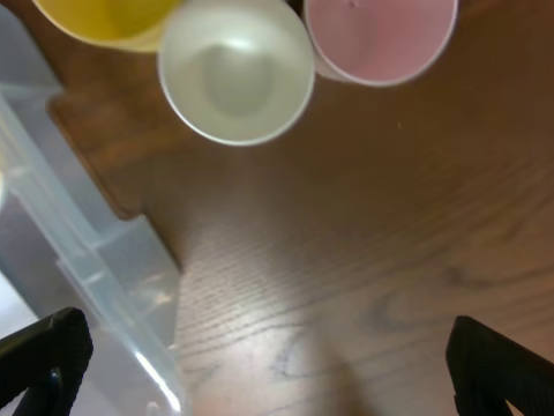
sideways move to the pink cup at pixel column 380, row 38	8.1 cm to the right.
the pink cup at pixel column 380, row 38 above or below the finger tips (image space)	Above.
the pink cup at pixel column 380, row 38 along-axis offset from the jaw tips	21.8 cm.
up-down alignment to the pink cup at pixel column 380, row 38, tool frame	7.0 cm up.
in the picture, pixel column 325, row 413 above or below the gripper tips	Below.
